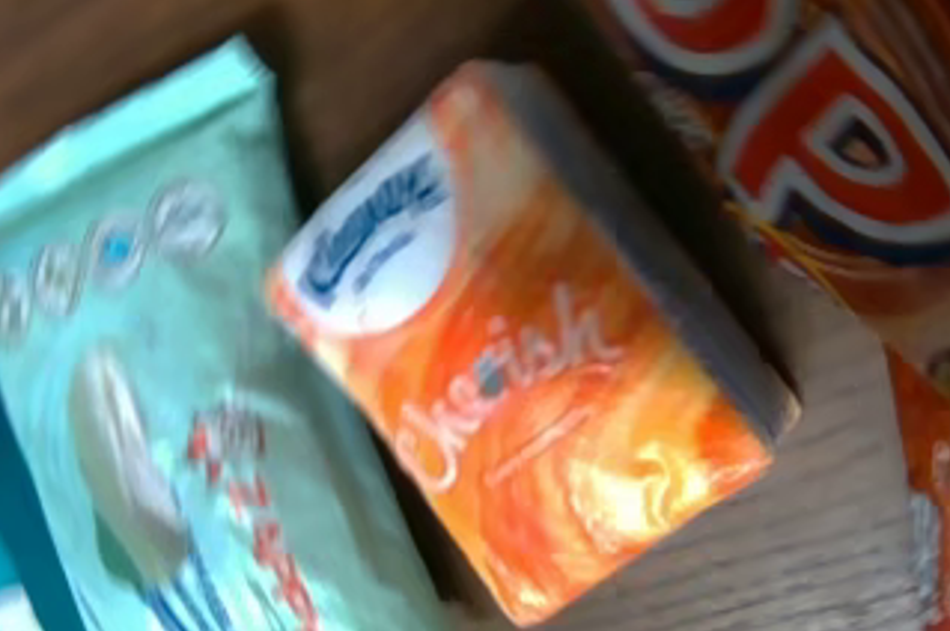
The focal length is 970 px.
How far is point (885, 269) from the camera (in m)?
0.116
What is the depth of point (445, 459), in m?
0.146
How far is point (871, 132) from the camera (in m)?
0.120
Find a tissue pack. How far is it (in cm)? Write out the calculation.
Position in the image: (537, 376)
Edges: (378, 147), (669, 531)
Span in the image = sqrt((669 - 378)^2 + (531 - 147)^2) = 482 px
Physical span: about 6.9 cm
Depth = focal length * physical span / span in the image = 970 * 6.9 / 482 = 13.9 cm
